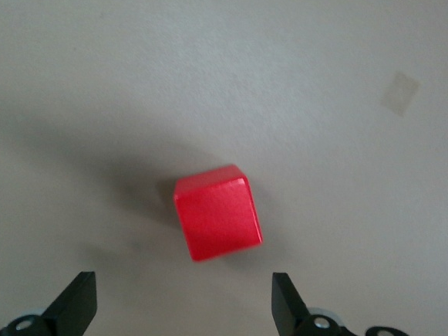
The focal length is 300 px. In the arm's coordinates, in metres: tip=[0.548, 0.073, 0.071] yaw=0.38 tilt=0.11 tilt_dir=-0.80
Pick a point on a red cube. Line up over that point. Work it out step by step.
Red cube: at (218, 214)
Spot straight below the gripper: (185, 251)
Error right in the image ≈ 0.021 m
Error up in the image ≈ 0.025 m
Image right, in the arm's axes = (cos(yaw), sin(yaw)) = (cos(0.38), sin(0.38)) = (0.929, 0.371)
Image up, in the arm's axes = (-sin(yaw), cos(yaw)) = (-0.371, 0.929)
Move = error right × image right + error up × image up = 0.021 × (0.929, 0.371) + 0.025 × (-0.371, 0.929) = (0.010, 0.031) m
Goal = tip + move = (0.548, 0.073) + (0.010, 0.031) = (0.558, 0.104) m
Length of the move = √(0.010² + 0.031²) = 0.033 m
Already lined up (within 0.02 m)? 0.033 ≥ 0.02, so no
